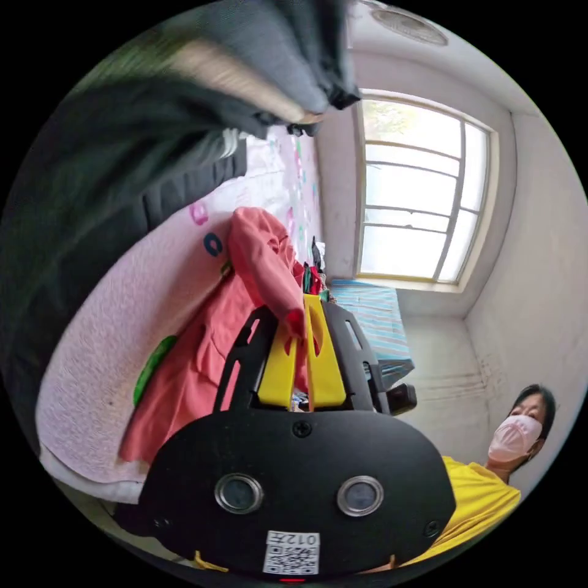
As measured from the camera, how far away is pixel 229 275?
0.32 meters

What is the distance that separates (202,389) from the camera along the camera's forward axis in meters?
0.25

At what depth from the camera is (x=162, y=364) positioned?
0.638 ft
